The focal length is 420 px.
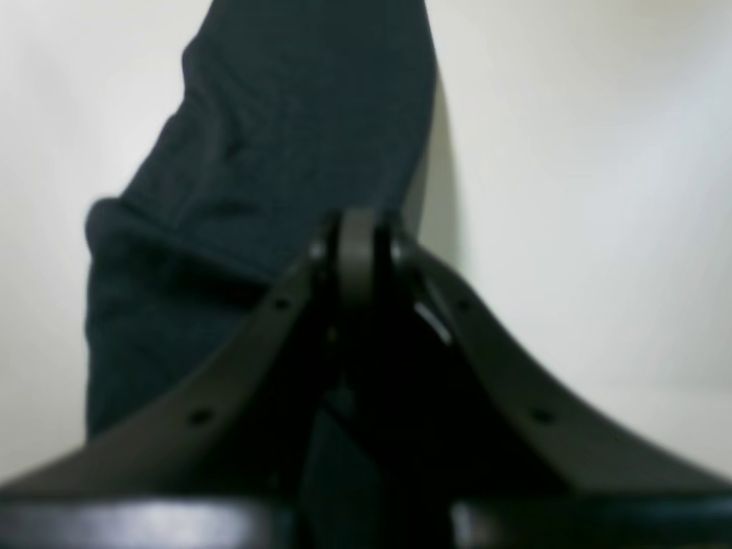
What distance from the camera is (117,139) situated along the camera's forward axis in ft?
0.65

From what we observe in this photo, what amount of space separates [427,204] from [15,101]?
208 mm

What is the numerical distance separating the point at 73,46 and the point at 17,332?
159mm

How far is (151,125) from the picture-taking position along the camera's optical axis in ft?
0.67

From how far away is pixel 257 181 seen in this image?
17.8 centimetres

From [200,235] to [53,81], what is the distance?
0.13m

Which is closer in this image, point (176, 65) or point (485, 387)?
point (485, 387)

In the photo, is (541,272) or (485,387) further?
(541,272)

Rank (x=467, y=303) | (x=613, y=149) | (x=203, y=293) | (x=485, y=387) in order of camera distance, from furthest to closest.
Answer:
(x=613, y=149) > (x=203, y=293) > (x=467, y=303) > (x=485, y=387)

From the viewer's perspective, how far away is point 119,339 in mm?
158

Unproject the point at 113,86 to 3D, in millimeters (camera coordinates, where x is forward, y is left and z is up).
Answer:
(213, 127, 95)

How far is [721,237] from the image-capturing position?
0.18 m

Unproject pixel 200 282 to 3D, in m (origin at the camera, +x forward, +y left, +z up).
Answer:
(0.158, 0.062, -0.003)

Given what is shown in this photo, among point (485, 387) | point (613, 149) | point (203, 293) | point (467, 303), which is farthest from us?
point (613, 149)

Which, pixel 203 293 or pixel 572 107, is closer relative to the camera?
pixel 203 293

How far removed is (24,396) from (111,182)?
0.306 feet

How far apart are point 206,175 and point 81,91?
94mm

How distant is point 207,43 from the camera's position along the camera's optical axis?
0.22 m

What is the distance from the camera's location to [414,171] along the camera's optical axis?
192 mm

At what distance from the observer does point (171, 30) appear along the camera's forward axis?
9.10 inches

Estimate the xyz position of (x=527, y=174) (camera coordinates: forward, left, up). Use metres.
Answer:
(0.196, -0.076, 0.047)

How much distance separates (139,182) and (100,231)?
0.094 feet

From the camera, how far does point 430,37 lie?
22.9 cm
